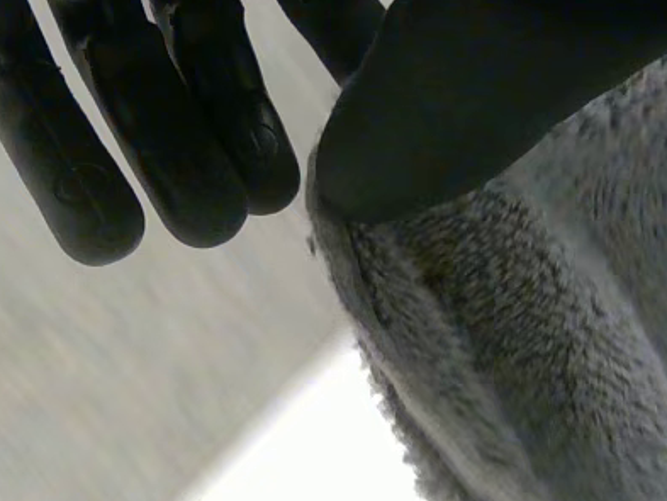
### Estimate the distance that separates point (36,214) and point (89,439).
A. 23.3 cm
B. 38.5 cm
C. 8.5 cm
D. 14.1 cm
A.

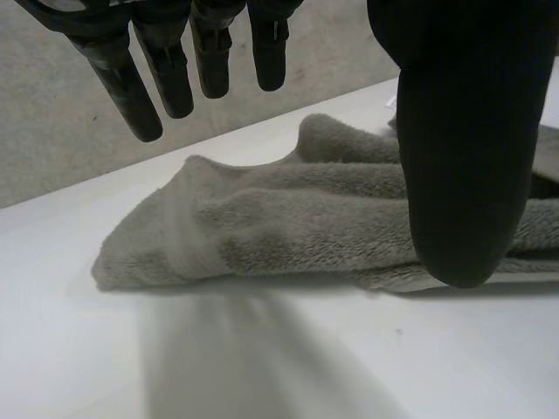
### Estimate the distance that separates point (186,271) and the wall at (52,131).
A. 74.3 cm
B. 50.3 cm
B.

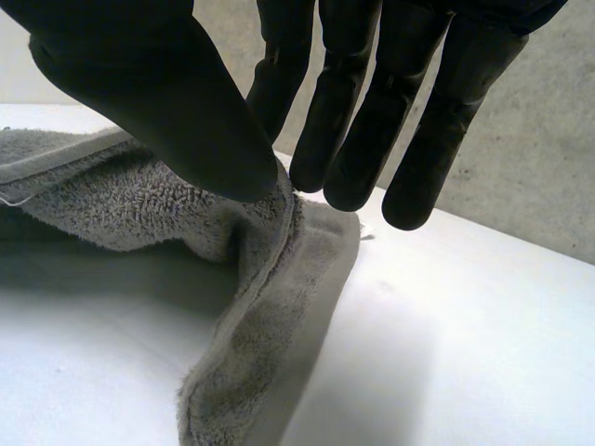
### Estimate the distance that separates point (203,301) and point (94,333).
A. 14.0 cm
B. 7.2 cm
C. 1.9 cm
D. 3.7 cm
B.

